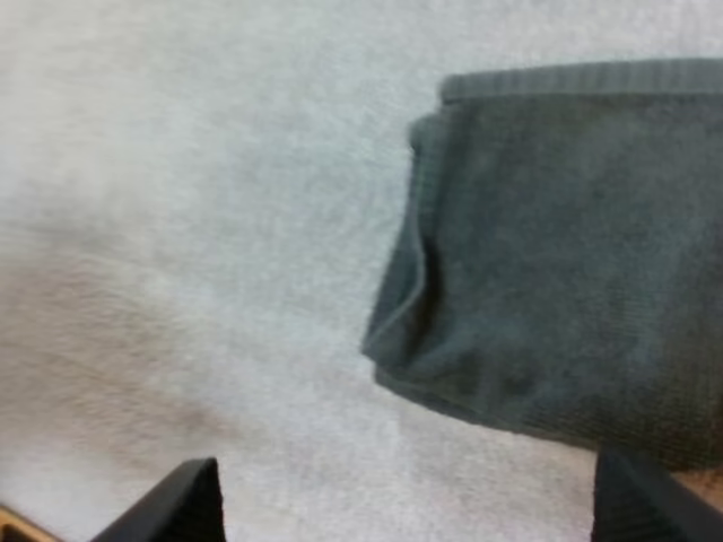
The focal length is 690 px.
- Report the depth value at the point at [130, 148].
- 17.9 inches
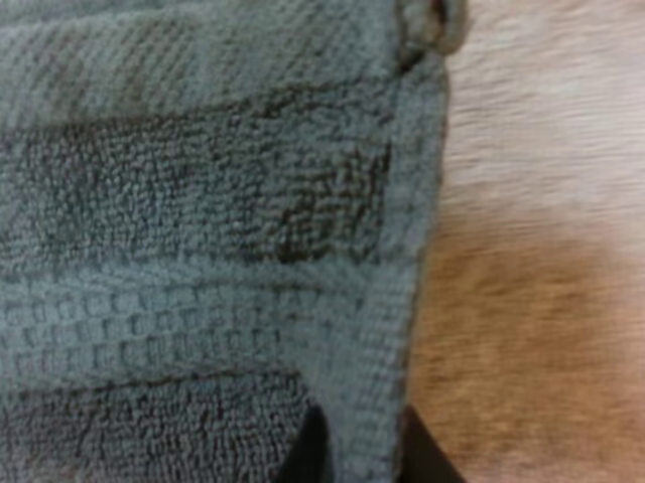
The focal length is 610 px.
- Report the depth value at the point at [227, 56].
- 5.4 inches
